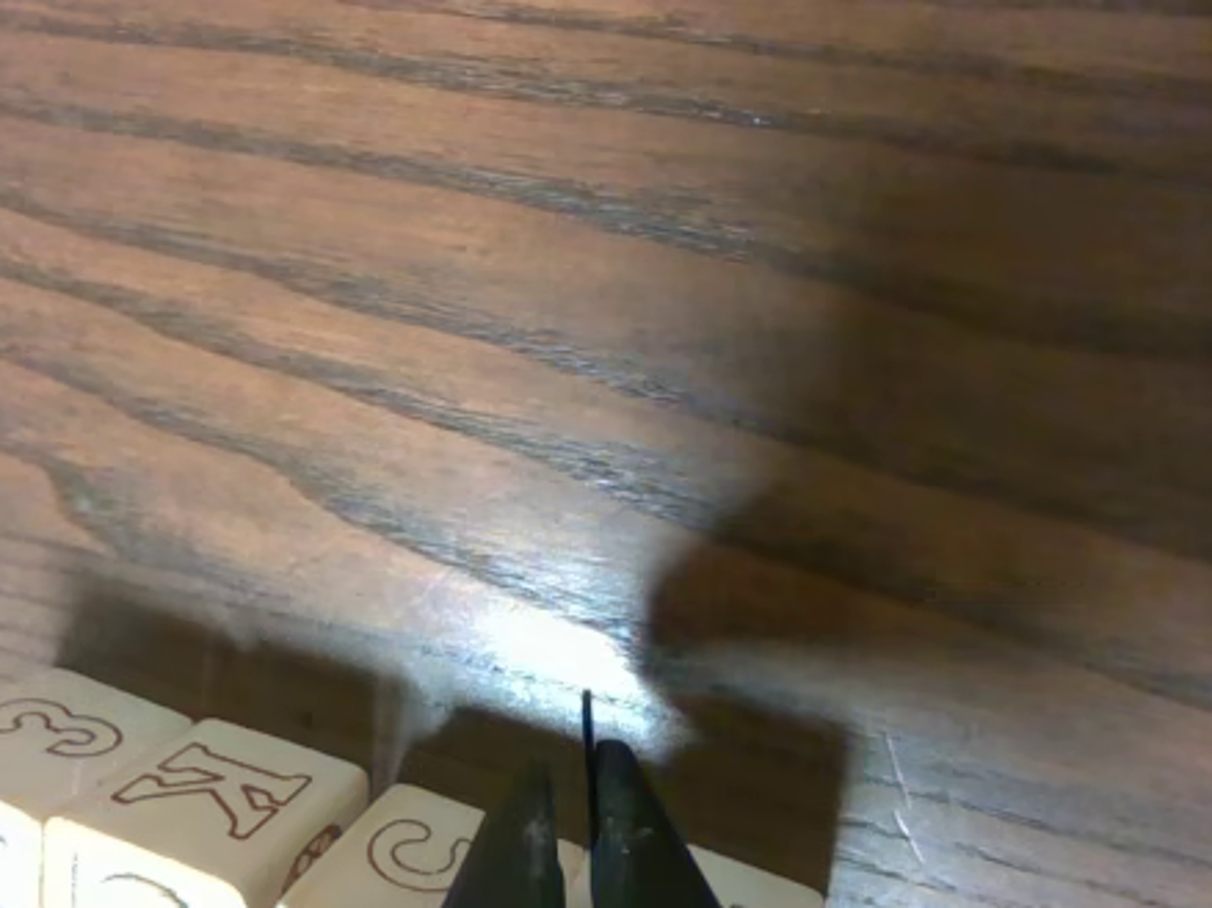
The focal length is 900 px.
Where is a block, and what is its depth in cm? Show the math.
Position in the image: (178, 854)
Edges: (48, 856), (318, 856)
Size in pixels = 318 - 48 = 270 px
True size: about 3.3 cm
Distance = focal length * true size / size in pixels = 900 * 3.3 / 270 = 11.0 cm
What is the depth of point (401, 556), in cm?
12.2
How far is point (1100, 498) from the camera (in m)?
0.095
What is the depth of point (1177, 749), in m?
0.097
